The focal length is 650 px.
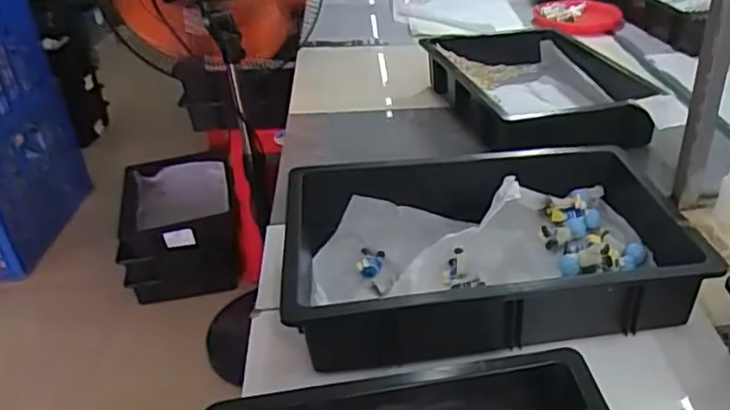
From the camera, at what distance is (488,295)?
605 mm

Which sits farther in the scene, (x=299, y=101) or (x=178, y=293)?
(x=178, y=293)

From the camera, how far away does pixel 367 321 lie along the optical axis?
62.0 centimetres

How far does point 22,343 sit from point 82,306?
178 millimetres

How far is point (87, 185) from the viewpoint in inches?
100.19

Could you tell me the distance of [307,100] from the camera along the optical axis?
164.1 centimetres

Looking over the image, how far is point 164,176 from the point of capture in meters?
2.27

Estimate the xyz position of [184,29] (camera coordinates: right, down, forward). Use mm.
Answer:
(-365, -365, 1504)

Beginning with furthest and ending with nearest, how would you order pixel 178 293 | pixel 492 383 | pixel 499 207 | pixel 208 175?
pixel 208 175 → pixel 178 293 → pixel 499 207 → pixel 492 383

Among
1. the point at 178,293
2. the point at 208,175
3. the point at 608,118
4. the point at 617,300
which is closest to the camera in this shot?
the point at 617,300

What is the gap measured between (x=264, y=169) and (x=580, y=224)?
131.0 centimetres

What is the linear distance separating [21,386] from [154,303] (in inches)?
15.66

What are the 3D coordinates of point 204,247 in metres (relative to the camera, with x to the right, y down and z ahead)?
(-0.438, 0.125, 1.953)

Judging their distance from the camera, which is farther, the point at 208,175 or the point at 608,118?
the point at 208,175

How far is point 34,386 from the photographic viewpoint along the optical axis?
196.8 centimetres

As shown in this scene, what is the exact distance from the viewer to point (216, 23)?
1.43 meters

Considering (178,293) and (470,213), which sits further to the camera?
(178,293)

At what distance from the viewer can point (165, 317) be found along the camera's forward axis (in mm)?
1995

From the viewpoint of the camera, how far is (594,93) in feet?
3.98

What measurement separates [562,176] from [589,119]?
21.2cm

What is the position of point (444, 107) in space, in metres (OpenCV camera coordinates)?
(0.163, -0.191, 1.303)

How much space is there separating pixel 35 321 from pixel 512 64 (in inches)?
62.89

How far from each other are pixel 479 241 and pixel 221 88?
3.612 ft
